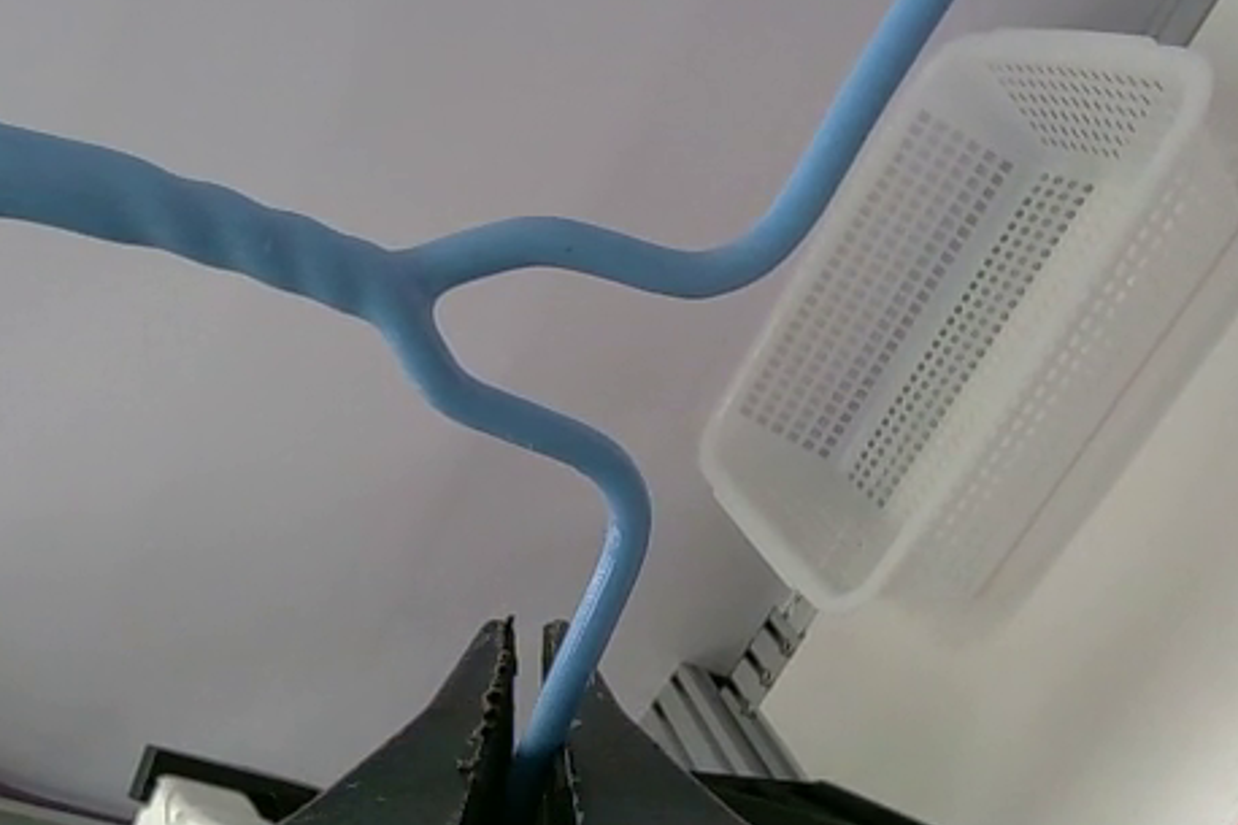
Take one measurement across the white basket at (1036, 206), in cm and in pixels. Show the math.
True size ≈ 35.0 cm
Opposite edges: (781, 574), (1151, 44)
Apparent size = √((1151 − 781)² + (574 − 44)²) = 646 px
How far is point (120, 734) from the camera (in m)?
0.808
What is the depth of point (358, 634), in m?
0.819
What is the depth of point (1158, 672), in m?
0.533
